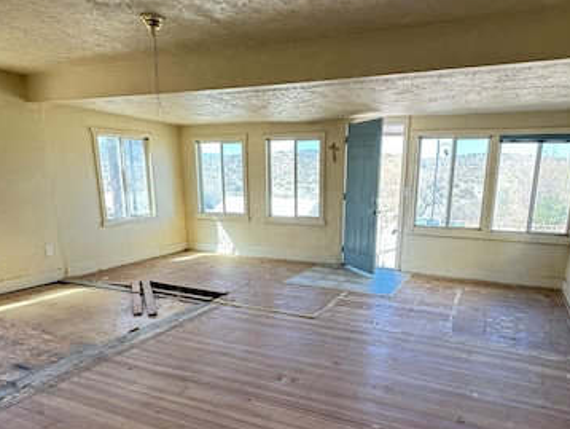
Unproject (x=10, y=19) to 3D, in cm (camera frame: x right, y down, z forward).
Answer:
(-204, -139, 345)

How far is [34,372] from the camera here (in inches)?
114

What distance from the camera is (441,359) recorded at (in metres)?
2.99

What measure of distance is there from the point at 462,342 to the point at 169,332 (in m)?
2.69

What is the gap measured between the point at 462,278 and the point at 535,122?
2.22 meters

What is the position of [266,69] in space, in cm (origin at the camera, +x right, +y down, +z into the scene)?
(-13, -123, 385)

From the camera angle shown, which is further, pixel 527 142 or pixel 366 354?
pixel 527 142

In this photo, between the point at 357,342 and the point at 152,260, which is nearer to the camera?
the point at 357,342

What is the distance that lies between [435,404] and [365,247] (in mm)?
3617

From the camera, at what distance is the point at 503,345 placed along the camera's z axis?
3234 millimetres

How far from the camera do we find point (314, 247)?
22.2 ft

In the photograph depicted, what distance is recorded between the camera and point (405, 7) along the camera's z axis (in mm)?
2917

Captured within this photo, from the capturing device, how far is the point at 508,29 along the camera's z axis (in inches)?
116

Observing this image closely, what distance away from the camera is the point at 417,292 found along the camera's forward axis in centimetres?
486

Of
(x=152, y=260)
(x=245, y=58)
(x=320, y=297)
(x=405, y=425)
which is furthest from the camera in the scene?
(x=152, y=260)

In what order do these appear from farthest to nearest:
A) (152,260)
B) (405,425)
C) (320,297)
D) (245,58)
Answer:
(152,260) > (320,297) > (245,58) > (405,425)

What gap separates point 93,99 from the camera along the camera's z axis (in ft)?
16.2

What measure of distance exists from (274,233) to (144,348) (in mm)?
3976

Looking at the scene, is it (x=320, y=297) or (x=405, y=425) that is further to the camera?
(x=320, y=297)

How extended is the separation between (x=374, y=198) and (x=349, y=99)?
1515 mm

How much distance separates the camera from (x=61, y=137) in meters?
5.72

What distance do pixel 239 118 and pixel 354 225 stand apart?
2.38 meters

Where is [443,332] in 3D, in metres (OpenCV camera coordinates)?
(1.53, 1.14, 3.56)
